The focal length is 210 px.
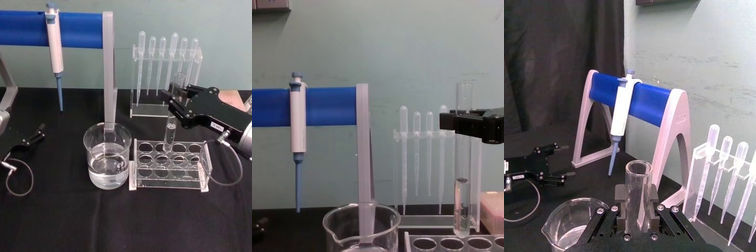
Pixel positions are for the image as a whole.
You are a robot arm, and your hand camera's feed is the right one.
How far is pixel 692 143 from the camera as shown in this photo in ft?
2.810

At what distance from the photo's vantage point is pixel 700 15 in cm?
68.0

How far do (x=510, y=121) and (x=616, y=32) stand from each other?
561 millimetres

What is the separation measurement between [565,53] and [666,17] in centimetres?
40.9

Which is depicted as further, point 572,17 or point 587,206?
point 572,17

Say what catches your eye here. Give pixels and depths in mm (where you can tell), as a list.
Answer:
- wide glass beaker [570,220]
- test tube [638,178]: 134 mm

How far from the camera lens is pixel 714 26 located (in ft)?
2.170

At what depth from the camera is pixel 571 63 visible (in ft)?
2.715

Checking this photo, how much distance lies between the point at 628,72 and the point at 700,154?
204 millimetres

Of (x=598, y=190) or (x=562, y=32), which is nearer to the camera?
(x=598, y=190)

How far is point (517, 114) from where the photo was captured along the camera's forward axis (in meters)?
0.762

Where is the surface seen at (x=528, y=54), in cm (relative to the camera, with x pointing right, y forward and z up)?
(-36.6, 72.3, 25.6)

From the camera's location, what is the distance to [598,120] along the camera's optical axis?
1.042 m

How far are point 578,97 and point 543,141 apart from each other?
10.07 inches

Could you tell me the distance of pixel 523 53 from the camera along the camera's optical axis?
28.05 inches

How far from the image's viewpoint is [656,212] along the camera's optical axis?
5.50 inches

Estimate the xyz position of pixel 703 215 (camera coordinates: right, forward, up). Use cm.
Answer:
(15.9, 45.5, -19.6)

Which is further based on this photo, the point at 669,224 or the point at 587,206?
the point at 587,206
